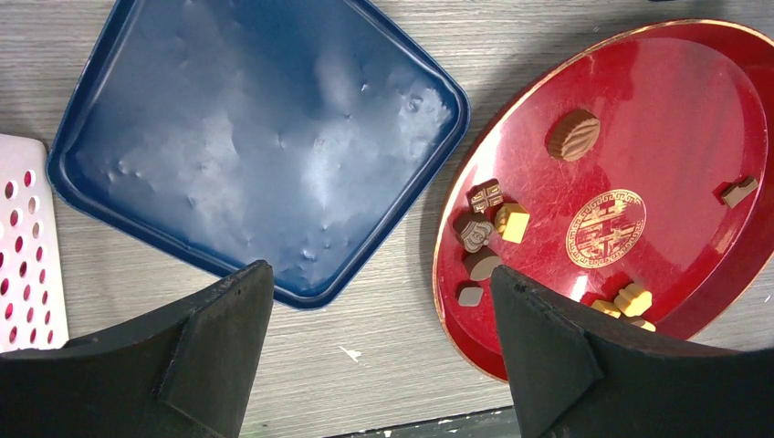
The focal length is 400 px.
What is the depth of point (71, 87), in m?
0.206
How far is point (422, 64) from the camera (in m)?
0.233
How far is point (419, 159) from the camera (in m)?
0.260
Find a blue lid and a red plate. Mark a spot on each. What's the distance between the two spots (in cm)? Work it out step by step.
Blue lid: pixel (265, 125), depth ≈ 23.2 cm
Red plate: pixel (673, 81), depth ≈ 26.8 cm
Difference across the image ≈ 27.1 cm
Depth difference = 26.8 − 23.2 = 3.6 cm
Straight-line distance = √(difference across the image² + depth difference²) = √(27.1² + 3.6²) = 27.3 cm
